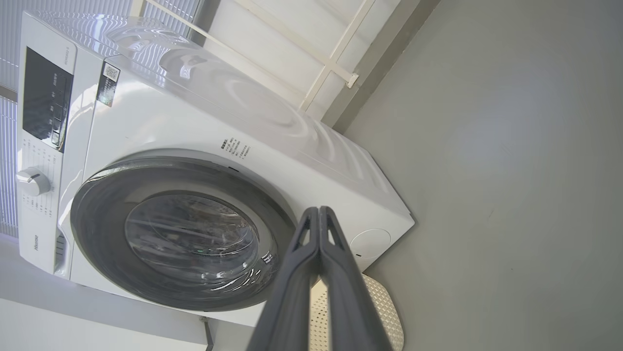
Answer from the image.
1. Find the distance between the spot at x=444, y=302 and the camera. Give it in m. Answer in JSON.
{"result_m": 0.447}
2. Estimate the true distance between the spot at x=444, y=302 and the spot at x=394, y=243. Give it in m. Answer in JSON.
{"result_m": 0.187}
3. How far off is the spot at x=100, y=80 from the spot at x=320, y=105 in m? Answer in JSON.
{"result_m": 0.994}
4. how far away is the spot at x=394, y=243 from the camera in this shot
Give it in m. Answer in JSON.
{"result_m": 0.618}
